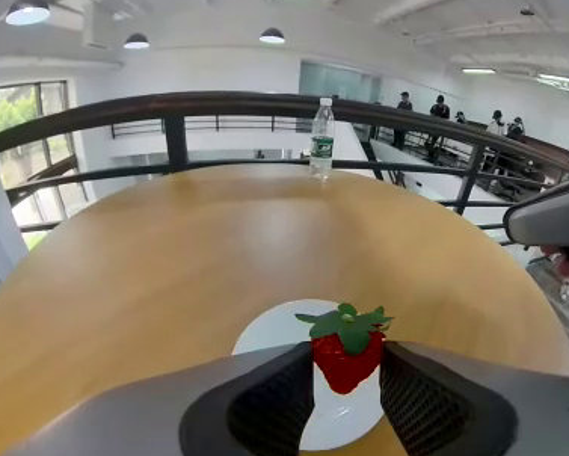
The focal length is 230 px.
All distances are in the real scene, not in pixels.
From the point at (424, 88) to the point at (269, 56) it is 186 in.
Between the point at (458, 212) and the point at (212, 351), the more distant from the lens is the point at (458, 212).
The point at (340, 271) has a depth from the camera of 13 in.
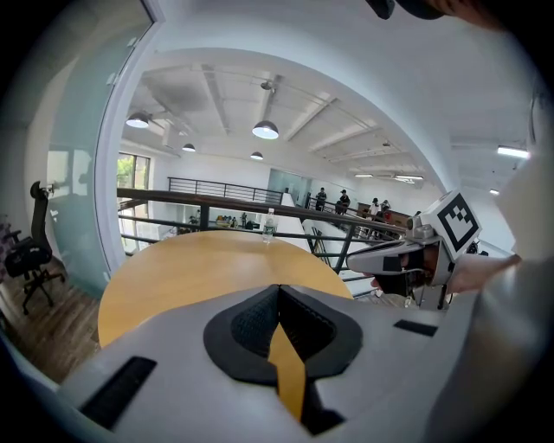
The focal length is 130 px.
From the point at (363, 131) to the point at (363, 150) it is 80 in.
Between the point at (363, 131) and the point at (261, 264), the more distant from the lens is the point at (363, 131).
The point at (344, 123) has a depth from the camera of 139 in.
